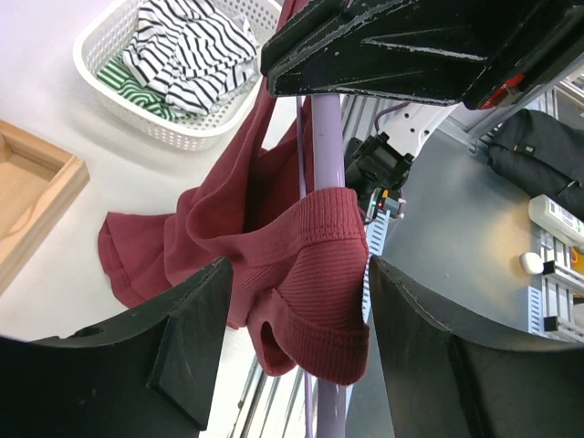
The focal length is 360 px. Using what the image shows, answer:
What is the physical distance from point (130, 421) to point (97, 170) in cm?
51.7

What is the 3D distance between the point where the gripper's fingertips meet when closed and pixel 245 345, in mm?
381

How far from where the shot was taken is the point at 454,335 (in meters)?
0.072

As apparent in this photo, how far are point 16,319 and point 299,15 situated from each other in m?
0.472

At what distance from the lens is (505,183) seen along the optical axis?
0.823 meters

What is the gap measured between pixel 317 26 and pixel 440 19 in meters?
0.043

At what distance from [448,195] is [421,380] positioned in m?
0.722

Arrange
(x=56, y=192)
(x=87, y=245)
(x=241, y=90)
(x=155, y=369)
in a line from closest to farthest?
1. (x=155, y=369)
2. (x=56, y=192)
3. (x=87, y=245)
4. (x=241, y=90)

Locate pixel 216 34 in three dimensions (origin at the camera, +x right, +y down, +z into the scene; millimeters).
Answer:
(-143, -332, 634)

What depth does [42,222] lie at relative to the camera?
0.422 meters

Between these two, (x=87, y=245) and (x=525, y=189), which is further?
(x=525, y=189)

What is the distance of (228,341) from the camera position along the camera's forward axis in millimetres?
484

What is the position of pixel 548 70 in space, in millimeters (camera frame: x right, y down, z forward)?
(91, -54, 127)

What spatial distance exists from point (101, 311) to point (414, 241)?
519 millimetres

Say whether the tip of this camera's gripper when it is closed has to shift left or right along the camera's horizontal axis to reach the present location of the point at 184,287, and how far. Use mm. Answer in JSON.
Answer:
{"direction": "left", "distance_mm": 35}

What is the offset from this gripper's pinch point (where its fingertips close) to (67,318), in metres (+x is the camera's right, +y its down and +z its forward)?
(-0.277, 0.101, 0.277)

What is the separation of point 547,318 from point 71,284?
0.831 meters

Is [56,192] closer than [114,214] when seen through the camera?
Yes

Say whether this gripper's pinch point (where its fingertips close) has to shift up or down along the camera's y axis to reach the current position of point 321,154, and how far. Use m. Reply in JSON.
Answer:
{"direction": "up", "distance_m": 0.044}

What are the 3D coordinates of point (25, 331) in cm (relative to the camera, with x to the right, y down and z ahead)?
(-31.3, 12.9, 40.6)

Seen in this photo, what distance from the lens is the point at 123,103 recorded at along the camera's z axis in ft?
1.519

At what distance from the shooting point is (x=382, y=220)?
654mm

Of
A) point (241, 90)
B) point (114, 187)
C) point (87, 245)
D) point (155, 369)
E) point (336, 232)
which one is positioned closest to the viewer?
point (155, 369)

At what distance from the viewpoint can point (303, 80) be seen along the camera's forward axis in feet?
0.430

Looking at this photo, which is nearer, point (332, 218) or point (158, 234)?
point (332, 218)

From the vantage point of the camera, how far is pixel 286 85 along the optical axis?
13.1cm

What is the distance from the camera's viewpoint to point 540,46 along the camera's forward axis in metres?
0.116
